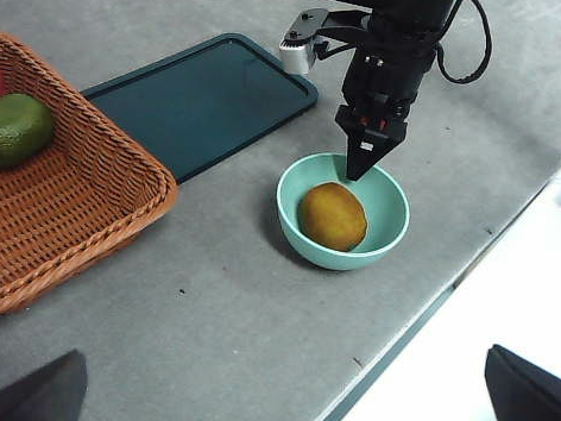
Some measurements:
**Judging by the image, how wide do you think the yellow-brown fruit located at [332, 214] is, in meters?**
roughly 0.067 m

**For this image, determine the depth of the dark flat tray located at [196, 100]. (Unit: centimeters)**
roughly 61.6 cm

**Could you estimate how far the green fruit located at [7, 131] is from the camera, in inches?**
roughly 18.3 in

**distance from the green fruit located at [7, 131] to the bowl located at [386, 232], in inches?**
roughly 13.5 in

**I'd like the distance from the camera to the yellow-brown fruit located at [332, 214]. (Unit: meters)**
roughly 0.483 m

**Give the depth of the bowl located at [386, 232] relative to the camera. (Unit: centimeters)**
roughly 49.2 cm

